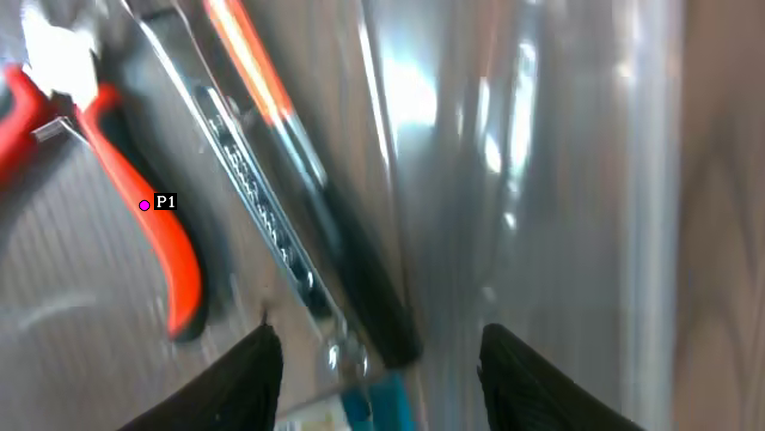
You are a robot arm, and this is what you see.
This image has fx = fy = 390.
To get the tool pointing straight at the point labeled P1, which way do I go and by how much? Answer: left by 7.2 cm and up by 2.4 cm
